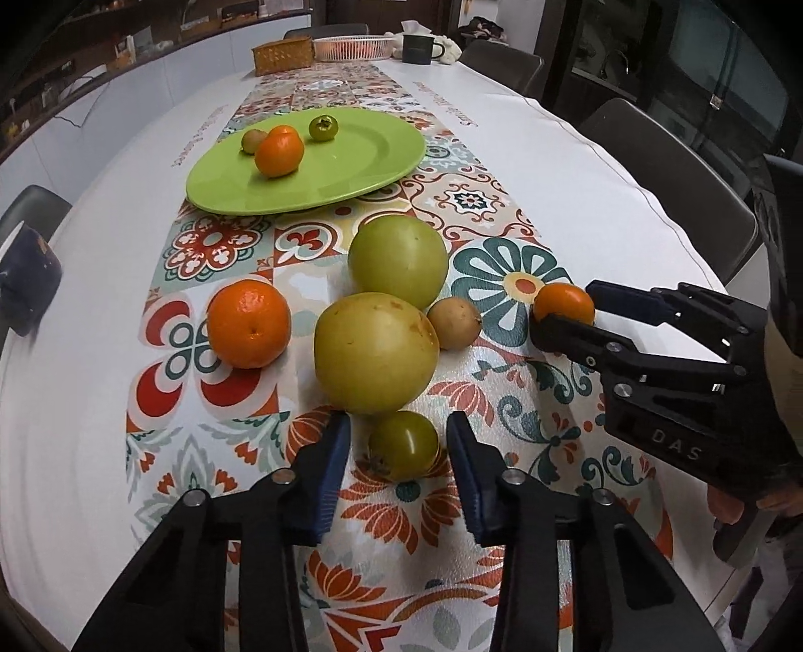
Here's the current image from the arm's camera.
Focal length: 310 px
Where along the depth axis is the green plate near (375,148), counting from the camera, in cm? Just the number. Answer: 24.7
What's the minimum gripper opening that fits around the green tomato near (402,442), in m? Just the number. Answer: 0.026
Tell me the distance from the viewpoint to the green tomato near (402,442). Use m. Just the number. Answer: 0.105
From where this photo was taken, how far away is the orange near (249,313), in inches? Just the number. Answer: 4.6
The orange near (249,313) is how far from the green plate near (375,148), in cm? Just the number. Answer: 21.6
